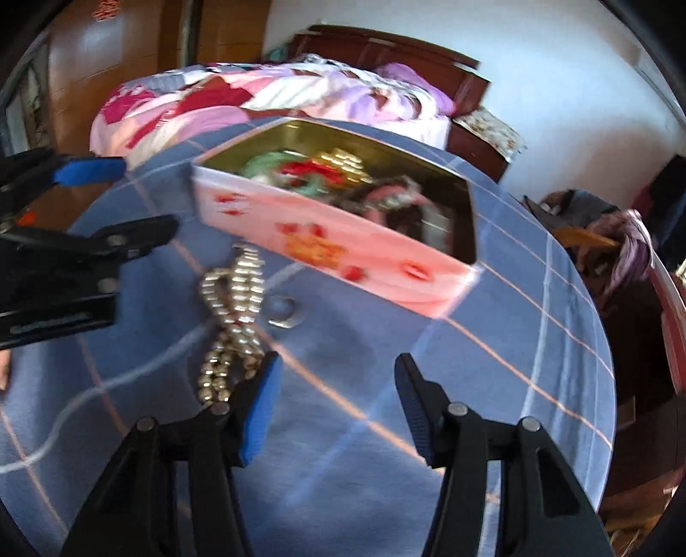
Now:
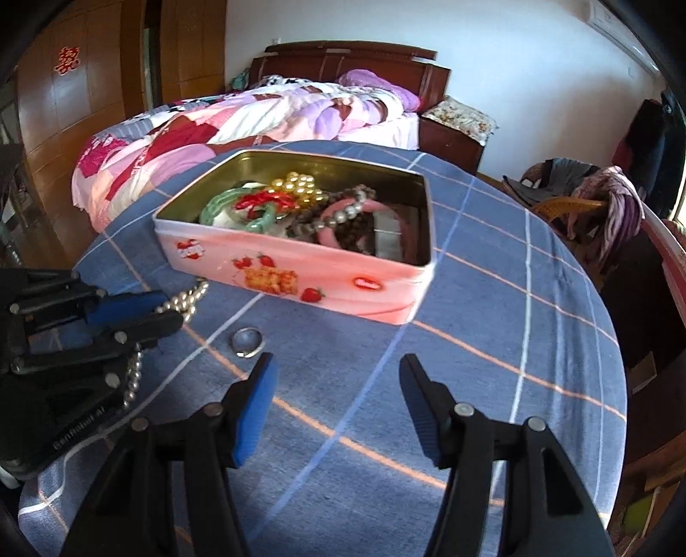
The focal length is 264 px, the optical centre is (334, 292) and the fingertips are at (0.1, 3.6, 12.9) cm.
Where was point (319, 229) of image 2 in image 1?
[366, 210]
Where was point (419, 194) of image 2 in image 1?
[454, 196]
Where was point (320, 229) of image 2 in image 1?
[368, 209]
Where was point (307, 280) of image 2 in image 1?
[355, 258]
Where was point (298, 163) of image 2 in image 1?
[343, 140]
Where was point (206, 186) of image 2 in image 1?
[248, 145]
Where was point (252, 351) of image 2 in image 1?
[283, 320]
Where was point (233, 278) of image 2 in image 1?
[273, 242]
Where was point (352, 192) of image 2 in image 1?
[401, 180]
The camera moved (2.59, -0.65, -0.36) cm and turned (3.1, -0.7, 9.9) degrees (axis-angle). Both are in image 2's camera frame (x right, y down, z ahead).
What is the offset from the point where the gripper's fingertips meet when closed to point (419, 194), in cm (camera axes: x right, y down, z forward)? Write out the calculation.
In image 1: (454, 196)
Lens distortion: too large to triangulate
Estimated depth: about 23.0 cm
Right of the camera: about 8.1 cm
Down from the camera: about -9.4 cm
Offset = (right, down, depth) - fingertips = (8.1, -9.4, 23.0) - (0.1, 3.6, 12.9) = (8.0, -13.0, 10.1) cm
Would the fingertips close on that exact spot? no
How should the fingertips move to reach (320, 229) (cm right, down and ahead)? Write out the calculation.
In image 1: (368, 209)
Lens distortion: small
Corrected for the turn = (368, 209) rotated by (-3.1, 0.7, -9.9) degrees = (357, 219)
Shift in x = 357 - 320 = 37 px
Pixels from centre = 357 - 334 = 23 px
Depth = (focal length * move right - pixels from centre * move ahead) / shift = (264 * 2.59 - 23 * (-0.36)) / 37 = (683.76 - (-8.28)) / 37 = 692.04 / 37 = 18.7 cm
Right of the camera = (x - centre x) * depth / focal length = (320 - 334) * 18.7 / 264 = -1.0 cm
Down from the camera = (y - centre y) * depth / focal length = (229 - 292) * 18.7 / 264 = -4.5 cm
Offset = (right, down, depth) - fingertips = (-1.0, -4.5, 18.7) - (0.1, 3.6, 12.9) = (-1.1, -8.1, 5.8) cm
Would the fingertips close on that exact spot? no
